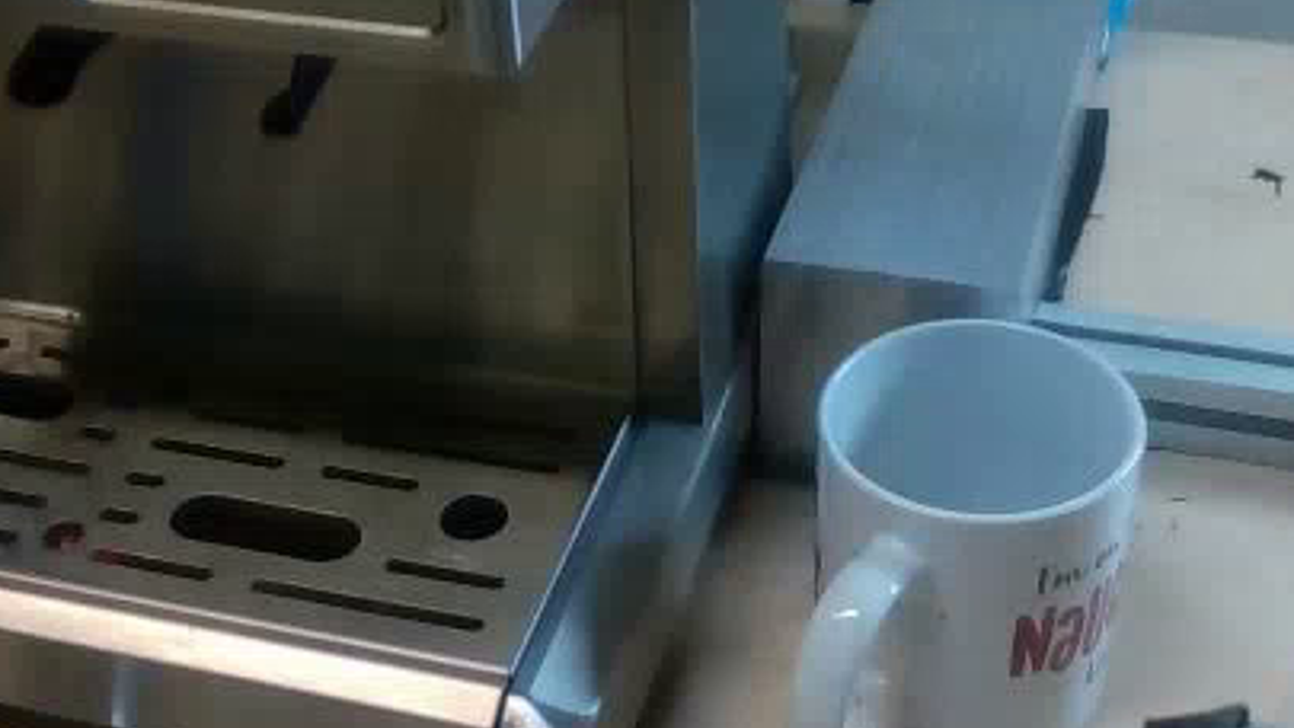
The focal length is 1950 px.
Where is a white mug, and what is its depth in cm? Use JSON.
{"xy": [982, 448], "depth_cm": 54.1}
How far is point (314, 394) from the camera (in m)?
0.58
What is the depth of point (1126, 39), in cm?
81.5
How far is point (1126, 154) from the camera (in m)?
0.75
